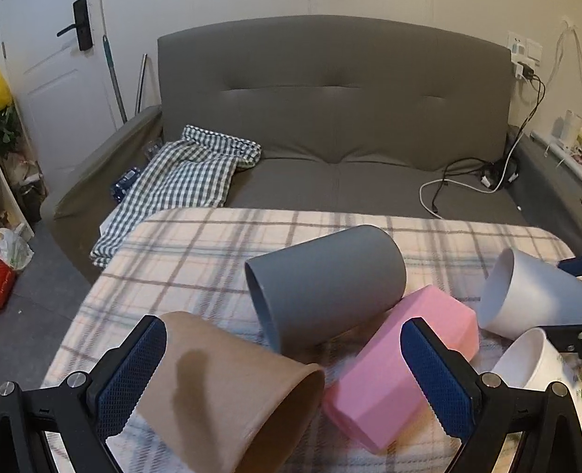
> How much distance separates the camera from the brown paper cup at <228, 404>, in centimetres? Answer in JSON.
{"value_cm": 9.7}
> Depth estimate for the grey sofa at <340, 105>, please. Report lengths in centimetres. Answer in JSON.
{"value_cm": 76.6}
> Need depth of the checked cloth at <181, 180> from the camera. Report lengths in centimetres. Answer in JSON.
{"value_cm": 68.6}
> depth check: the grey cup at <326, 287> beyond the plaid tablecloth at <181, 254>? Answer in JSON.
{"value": false}
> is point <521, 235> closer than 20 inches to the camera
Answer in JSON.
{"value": true}
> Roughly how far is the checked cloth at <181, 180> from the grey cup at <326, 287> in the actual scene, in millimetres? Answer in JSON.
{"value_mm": 622}
